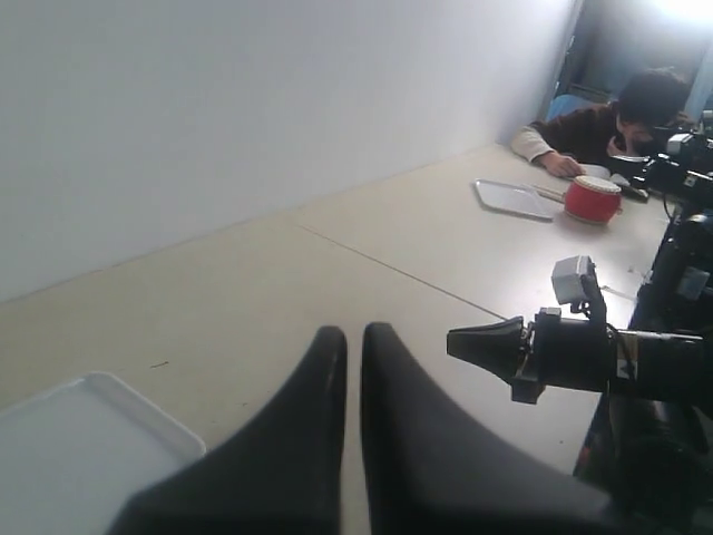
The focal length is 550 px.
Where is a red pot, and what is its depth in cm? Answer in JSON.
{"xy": [591, 200], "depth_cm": 137.6}
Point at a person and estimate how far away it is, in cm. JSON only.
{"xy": [602, 124], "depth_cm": 177.0}
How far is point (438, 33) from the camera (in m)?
1.292
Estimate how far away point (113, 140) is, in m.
0.755
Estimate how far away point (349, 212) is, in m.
1.214
